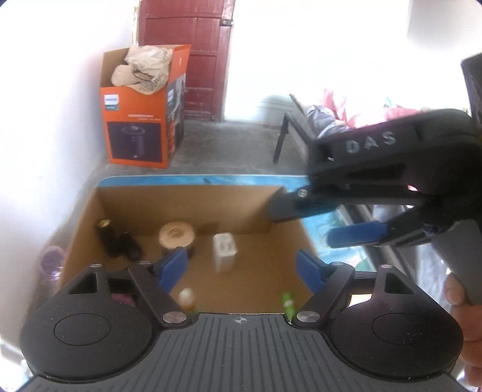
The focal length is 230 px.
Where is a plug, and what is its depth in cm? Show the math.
Position in the image: (224, 251)
Opposite edges: (213, 253), (237, 251)
Apparent size = √((237 - 213)² + (253 - 251)²) = 24 px
True size ≈ 3.5 cm
Depth = focal length × true size / apparent size = 230 × 3.5 / 24 = 33.5 cm
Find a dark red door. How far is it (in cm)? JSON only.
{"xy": [205, 70], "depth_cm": 156.4}
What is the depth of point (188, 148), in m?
1.470
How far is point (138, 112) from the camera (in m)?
1.023
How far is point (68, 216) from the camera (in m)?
0.883
